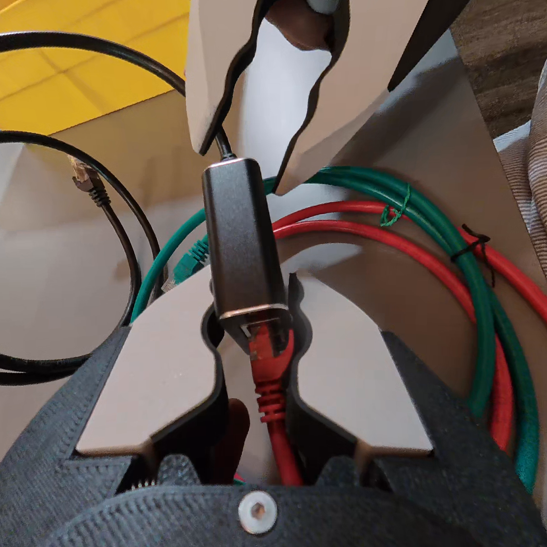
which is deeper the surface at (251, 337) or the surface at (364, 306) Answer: surface at (364, 306)
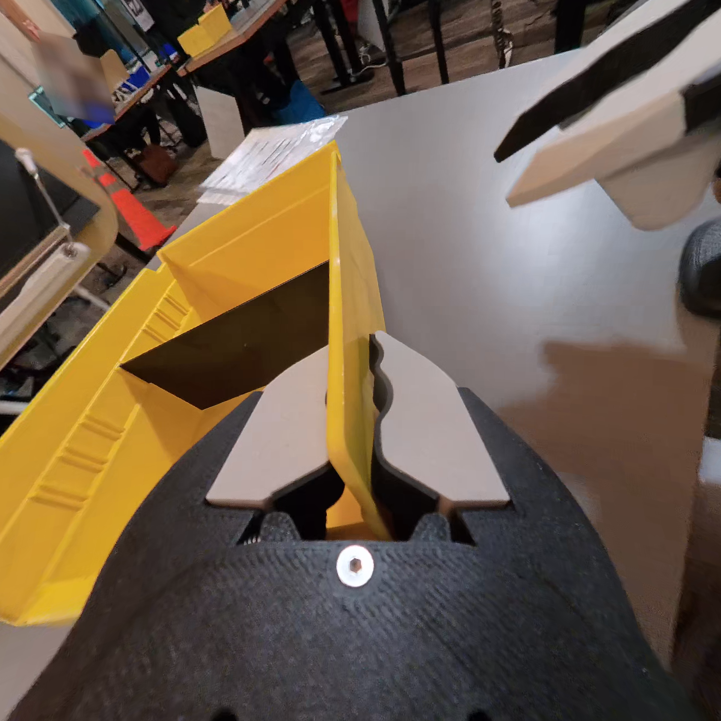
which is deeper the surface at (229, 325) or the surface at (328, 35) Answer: surface at (328, 35)
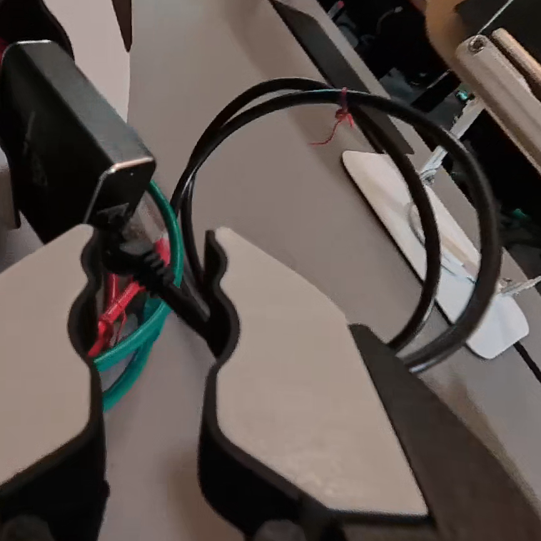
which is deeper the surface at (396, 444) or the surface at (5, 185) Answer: surface at (5, 185)
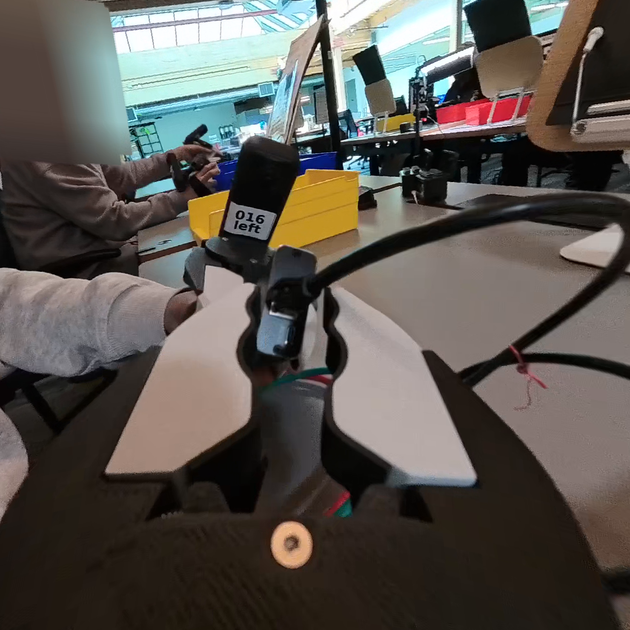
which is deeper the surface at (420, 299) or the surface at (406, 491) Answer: surface at (420, 299)
